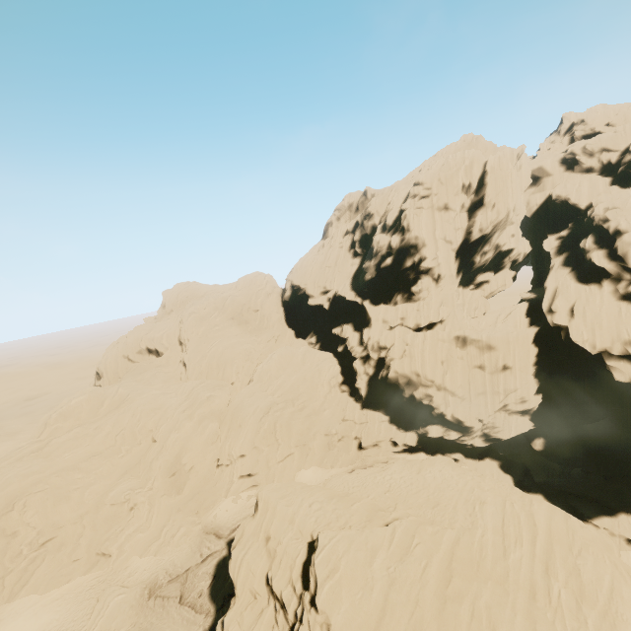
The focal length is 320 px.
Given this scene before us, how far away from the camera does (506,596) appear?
17703 millimetres

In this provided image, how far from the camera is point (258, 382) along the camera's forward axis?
4950 cm

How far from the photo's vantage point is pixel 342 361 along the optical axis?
5338 cm

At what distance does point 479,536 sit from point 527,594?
3283 millimetres

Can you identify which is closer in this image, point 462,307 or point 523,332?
point 523,332

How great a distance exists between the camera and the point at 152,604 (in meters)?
28.6

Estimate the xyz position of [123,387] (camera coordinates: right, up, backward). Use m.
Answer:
(-29.38, -11.10, -48.34)

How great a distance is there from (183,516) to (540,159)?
77091mm

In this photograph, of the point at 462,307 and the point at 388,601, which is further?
the point at 462,307

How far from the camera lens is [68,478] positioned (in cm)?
3506

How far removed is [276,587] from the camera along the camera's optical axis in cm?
1881

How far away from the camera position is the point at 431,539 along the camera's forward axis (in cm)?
1947

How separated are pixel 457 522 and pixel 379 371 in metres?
23.5

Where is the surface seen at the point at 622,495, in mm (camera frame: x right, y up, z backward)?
(33584, -19676, -34500)

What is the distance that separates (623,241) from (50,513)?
225 ft

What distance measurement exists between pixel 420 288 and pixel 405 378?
12.2 meters

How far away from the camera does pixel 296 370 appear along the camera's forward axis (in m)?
52.0

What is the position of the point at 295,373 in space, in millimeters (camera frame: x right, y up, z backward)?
(-3287, -9381, -51312)

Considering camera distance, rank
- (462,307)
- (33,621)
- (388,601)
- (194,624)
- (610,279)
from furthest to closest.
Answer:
(462,307), (610,279), (33,621), (194,624), (388,601)

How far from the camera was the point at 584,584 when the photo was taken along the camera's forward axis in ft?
64.1

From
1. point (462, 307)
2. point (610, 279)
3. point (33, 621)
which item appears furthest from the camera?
point (462, 307)

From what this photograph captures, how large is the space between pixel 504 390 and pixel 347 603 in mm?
32272
